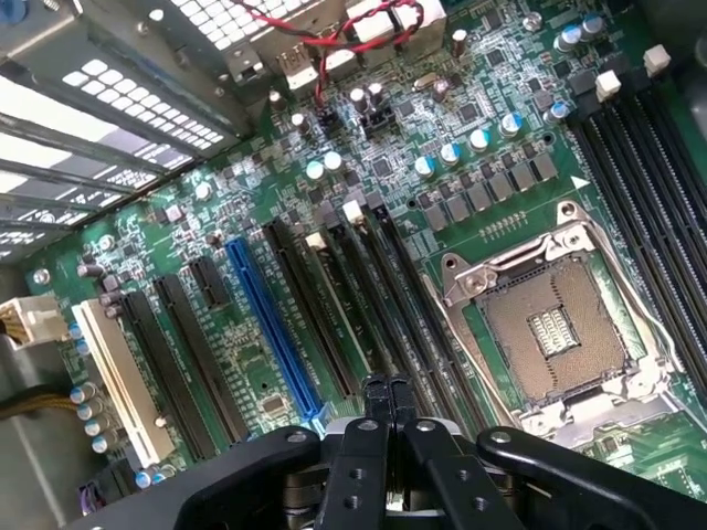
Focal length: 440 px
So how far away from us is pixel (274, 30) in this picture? 17.2 cm.
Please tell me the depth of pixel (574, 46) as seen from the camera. 18.7 cm.
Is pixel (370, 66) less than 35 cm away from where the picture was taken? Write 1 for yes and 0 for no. 1
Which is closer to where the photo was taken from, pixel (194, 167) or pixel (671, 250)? Pixel (671, 250).
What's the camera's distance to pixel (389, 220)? 19.5 cm.
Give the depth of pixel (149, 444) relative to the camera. 20.6 cm.
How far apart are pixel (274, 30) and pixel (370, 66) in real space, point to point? 4.8 cm.
